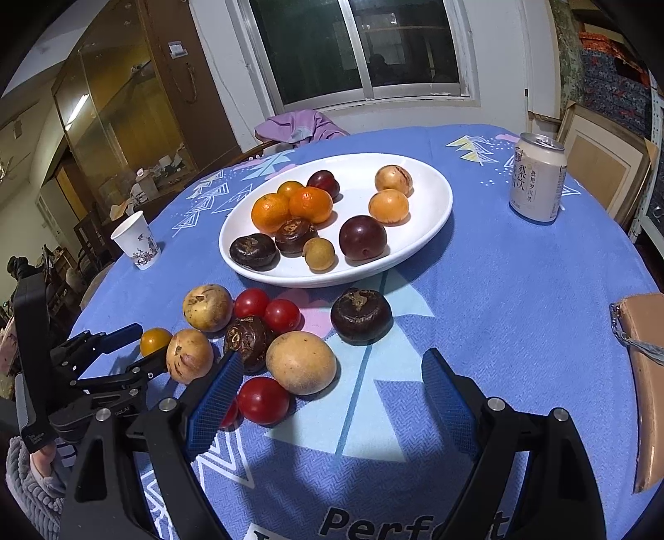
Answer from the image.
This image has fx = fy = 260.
1. Compute the depth of the point at (x=216, y=127) in camera coordinates.
110.9 cm
2. what is distance of the point at (x=515, y=440) to the camera
5.0 cm
3. Which is closer: the point at (x=263, y=105), the point at (x=525, y=311)?
The point at (x=525, y=311)
4. Depth comparison between the point at (x=358, y=349) and the point at (x=189, y=169): which is farther?
The point at (x=189, y=169)
5. How much distance separates the camera from the point at (x=214, y=447)?
13.8 cm
6. Tell me the distance between the point at (x=214, y=447) and the point at (x=515, y=440).
17.7 cm
7. What's the 3D distance the point at (x=525, y=311) to the point at (x=358, y=349)?
13.1 cm
8. Please determine how far apart the point at (x=216, y=127) and the point at (x=263, y=105) are.
29.5 cm
